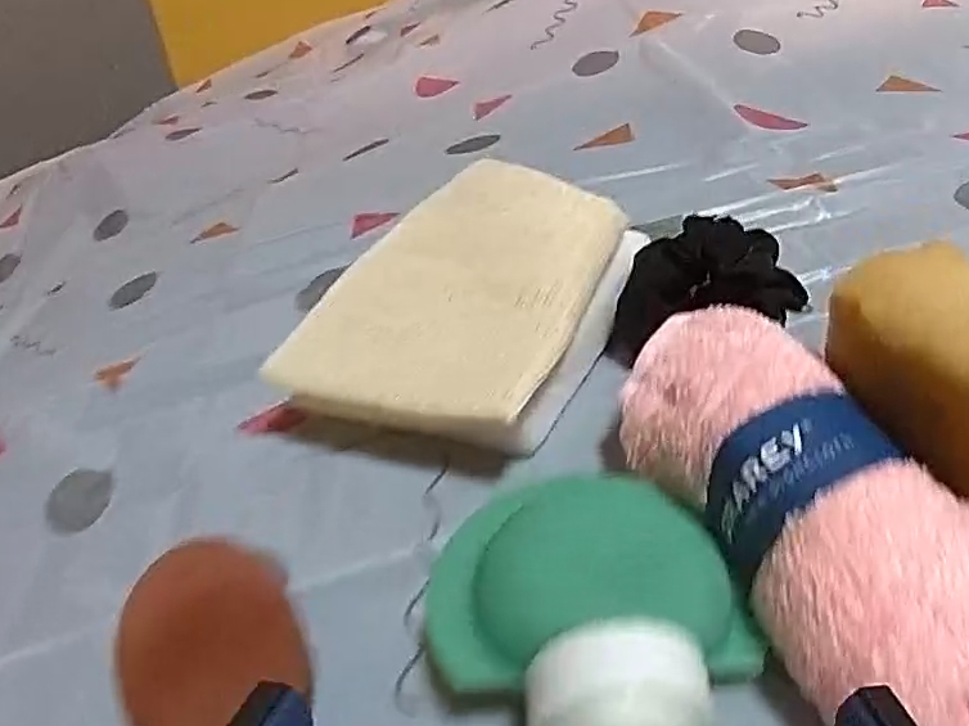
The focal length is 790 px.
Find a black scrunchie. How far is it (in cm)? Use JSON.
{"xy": [712, 279], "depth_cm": 22.7}
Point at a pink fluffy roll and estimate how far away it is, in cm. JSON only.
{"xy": [847, 530], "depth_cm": 14.8}
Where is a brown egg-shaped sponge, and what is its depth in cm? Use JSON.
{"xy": [211, 645], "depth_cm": 16.0}
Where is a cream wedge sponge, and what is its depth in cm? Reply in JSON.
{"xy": [449, 318], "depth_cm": 23.3}
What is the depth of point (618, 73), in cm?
41.5
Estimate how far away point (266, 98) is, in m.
0.62
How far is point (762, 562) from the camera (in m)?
0.16
